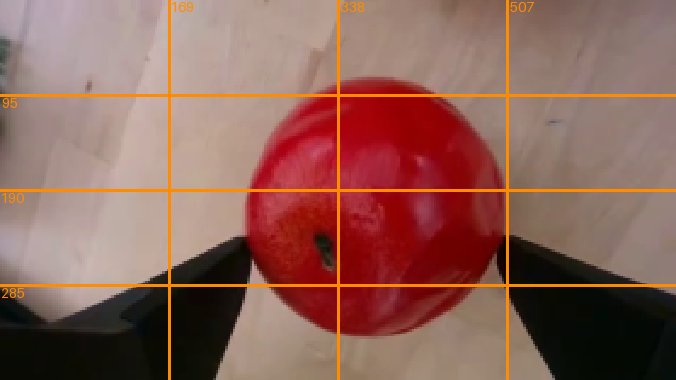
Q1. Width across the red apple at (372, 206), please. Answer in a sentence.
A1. It measures about 8 cm.

